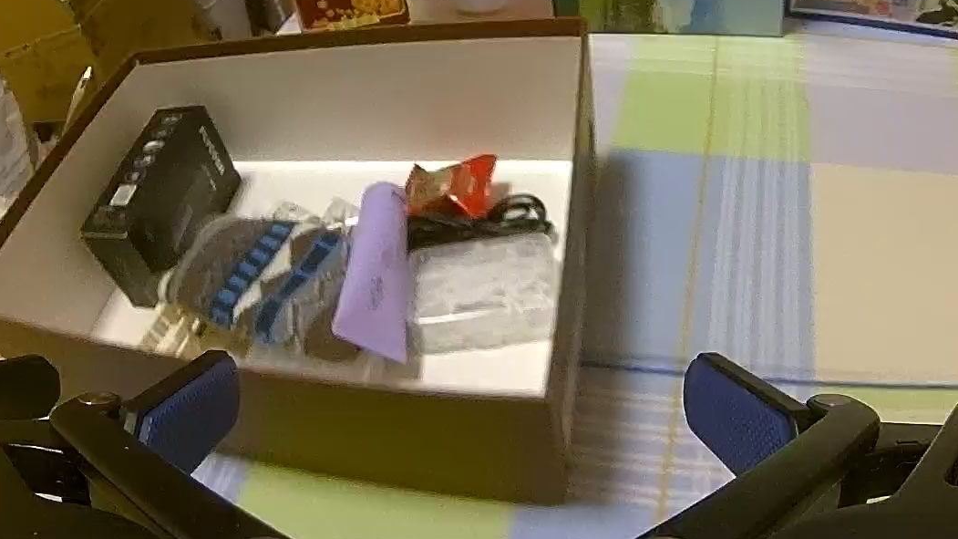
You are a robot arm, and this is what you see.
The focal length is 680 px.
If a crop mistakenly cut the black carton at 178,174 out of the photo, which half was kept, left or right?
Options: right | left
right
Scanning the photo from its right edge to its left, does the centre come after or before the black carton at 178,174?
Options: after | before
before
